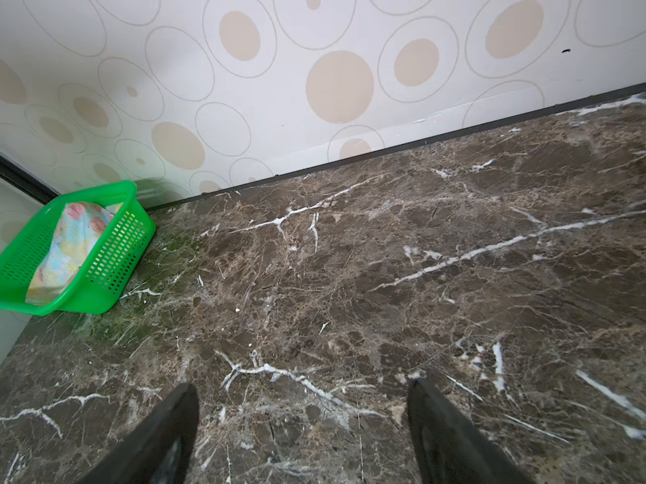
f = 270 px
[INFO] the spot at <332, 420> camera distance: 27.4 cm
[INFO] shallower of the pastel skirt at pixel <71, 247> and the spot at <273, 342>: The spot at <273, 342>
[INFO] excess range of the spot at <3, 285> relative to the spot at <532, 55>: 17.9 cm
